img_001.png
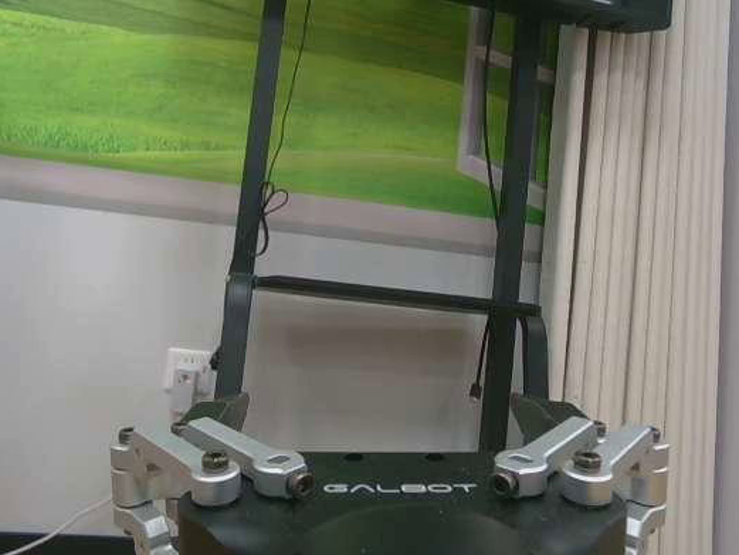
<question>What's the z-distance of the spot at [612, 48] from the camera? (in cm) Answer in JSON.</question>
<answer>{"answer_cm": 114.3}</answer>
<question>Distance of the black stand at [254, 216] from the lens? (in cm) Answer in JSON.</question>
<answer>{"answer_cm": 99.7}</answer>
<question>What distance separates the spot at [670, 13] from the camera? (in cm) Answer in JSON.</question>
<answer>{"answer_cm": 107.2}</answer>
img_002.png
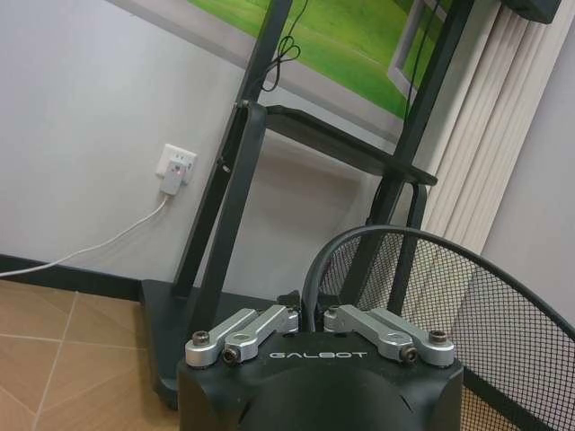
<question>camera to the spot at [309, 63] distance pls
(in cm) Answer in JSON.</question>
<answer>{"answer_cm": 100.8}</answer>
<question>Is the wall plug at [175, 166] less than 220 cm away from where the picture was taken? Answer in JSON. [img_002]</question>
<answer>{"answer": true}</answer>
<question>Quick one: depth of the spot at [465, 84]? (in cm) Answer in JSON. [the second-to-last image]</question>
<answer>{"answer_cm": 123.3}</answer>
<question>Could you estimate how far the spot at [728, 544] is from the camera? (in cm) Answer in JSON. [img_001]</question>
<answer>{"answer_cm": 112.4}</answer>
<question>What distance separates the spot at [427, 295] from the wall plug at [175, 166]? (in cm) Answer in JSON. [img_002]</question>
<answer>{"answer_cm": 91.3}</answer>
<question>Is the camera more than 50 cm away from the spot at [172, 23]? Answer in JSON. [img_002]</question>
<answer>{"answer": true}</answer>
